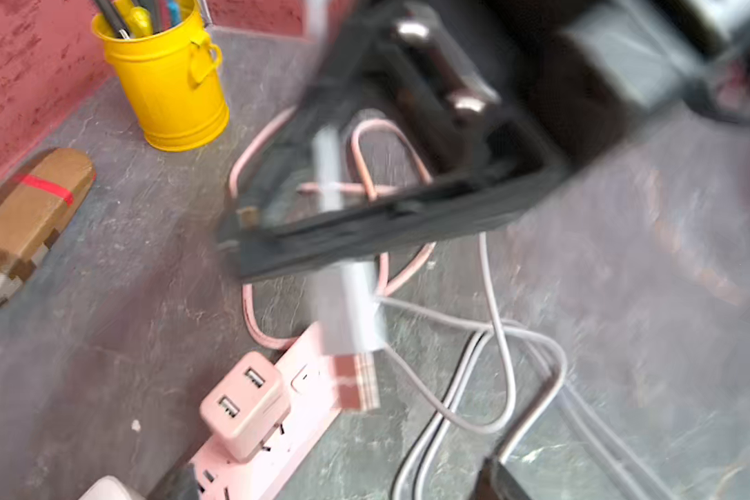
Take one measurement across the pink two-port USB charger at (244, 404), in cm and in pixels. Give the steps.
Actual size: about 3.9 cm
Edge pixels: (220, 381), (271, 429)
Size in pixels = sqrt((271 - 220)^2 + (429 - 381)^2) = 70 px
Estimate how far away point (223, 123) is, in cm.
49.6
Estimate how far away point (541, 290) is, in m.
0.35
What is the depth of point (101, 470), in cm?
29.1
